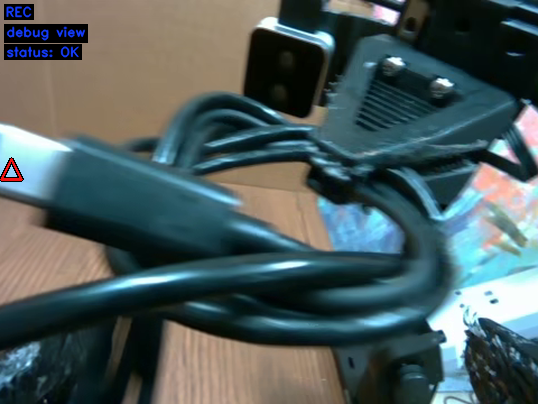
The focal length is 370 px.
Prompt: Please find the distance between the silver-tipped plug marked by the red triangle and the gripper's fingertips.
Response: 0.070 metres

